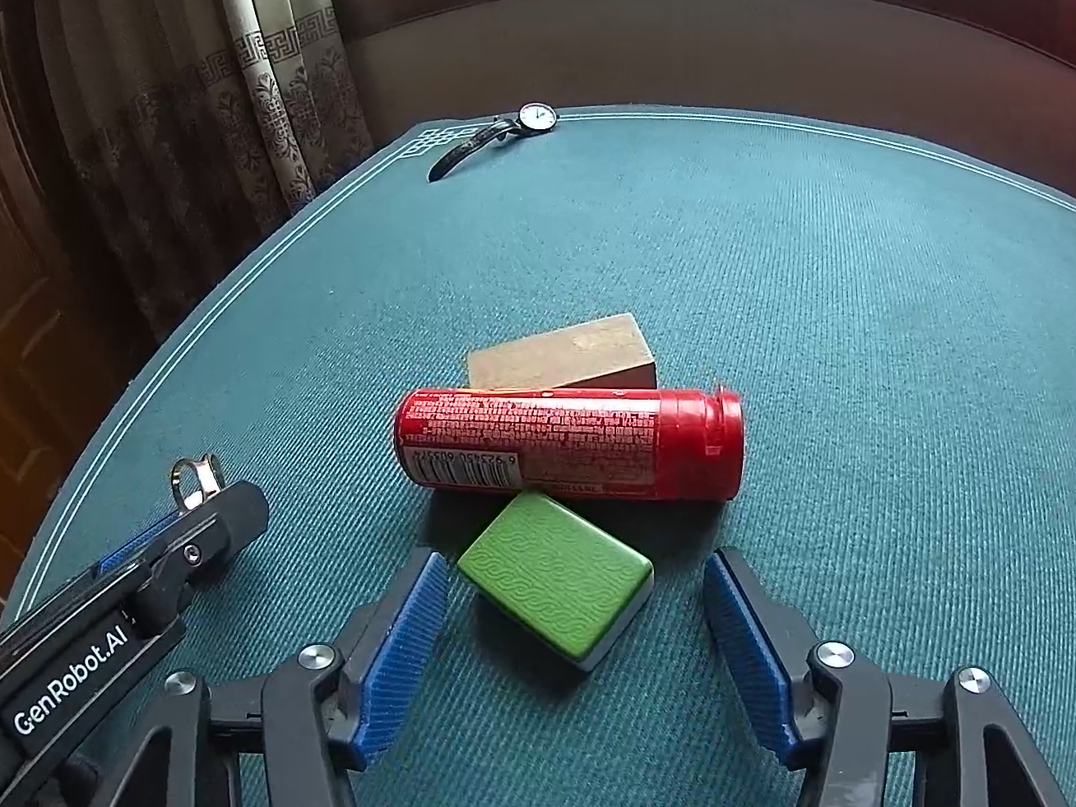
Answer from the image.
To grasp the red canister at (564, 442), what opening width is needed? No need to be exact.
27 mm
The green block at (545, 565) width?
A: 14 mm B: 28 mm
B
The wooden block at (605, 354) or the red canister at (564, 442), farther from camera?
A: the wooden block B: the red canister
A
Say the depth of the green block at (545, 565).
A: 112 mm B: 402 mm C: 213 mm
A
